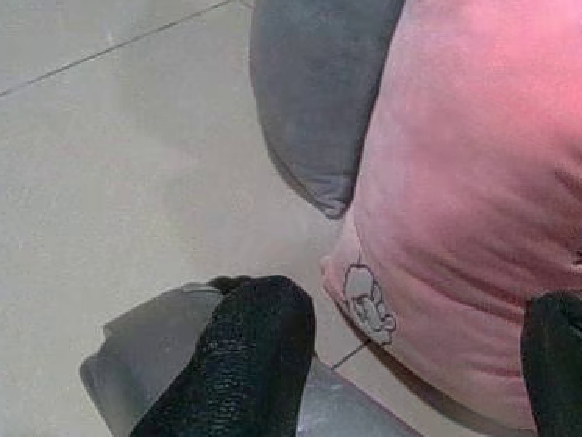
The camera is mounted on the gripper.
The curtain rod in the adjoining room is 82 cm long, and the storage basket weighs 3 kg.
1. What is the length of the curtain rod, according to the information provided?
The curtain rod is 82 cm long.
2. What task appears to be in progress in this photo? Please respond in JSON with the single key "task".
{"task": "handling or picking up soft cushions from a tiled floor"}
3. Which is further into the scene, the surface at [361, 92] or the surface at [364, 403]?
the surface at [361, 92]
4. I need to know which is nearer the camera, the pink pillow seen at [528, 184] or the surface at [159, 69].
The pink pillow seen at [528, 184] is closest.
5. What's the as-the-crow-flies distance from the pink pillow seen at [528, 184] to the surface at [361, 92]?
approx 23.0 centimetres
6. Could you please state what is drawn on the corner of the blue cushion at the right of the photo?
The cushion is pink; it shows a cartoon animal.
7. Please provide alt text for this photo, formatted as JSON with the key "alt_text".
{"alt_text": "A pink cushion with a small cartoon outline beside a grey cushion on a pale tiled floor, with dark gripper fingertips in the foreground."}
